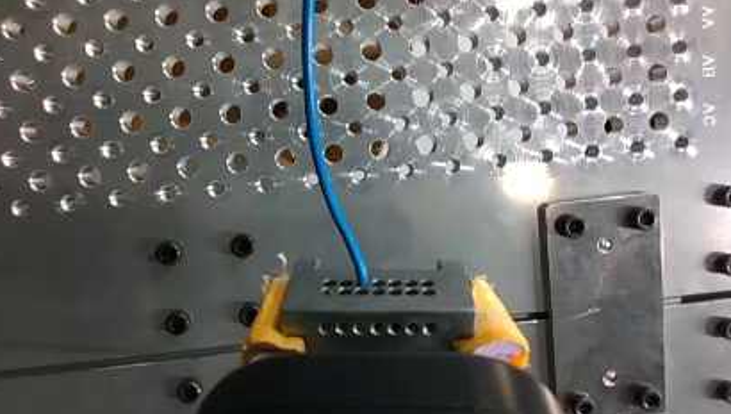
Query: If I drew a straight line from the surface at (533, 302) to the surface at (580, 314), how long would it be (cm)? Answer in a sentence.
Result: My estimate is 2.0 centimetres.
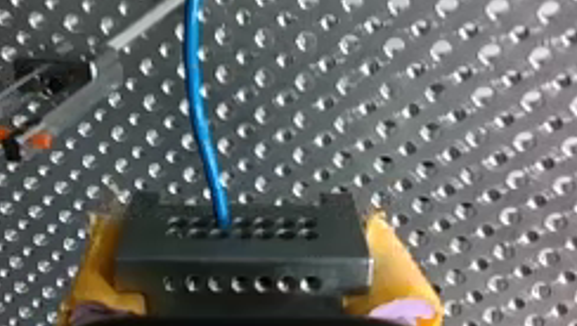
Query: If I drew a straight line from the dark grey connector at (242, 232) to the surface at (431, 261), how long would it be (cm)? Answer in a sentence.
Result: My estimate is 26.3 centimetres.
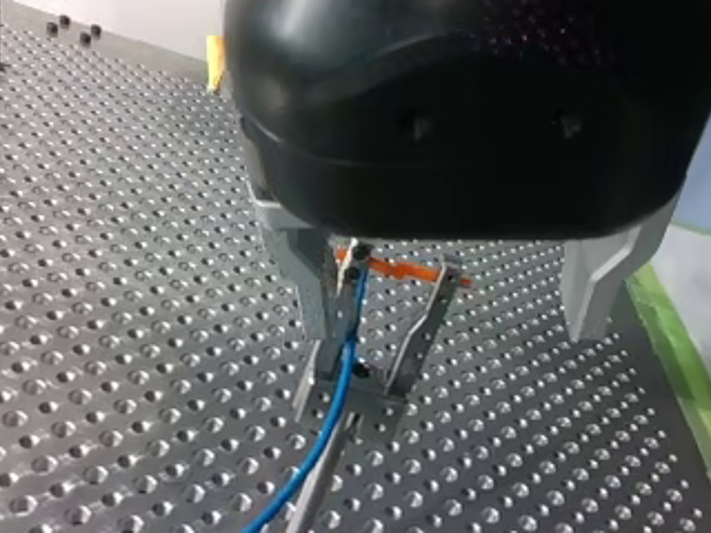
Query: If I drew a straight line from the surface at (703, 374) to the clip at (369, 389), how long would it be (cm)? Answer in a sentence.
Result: My estimate is 40.4 centimetres.
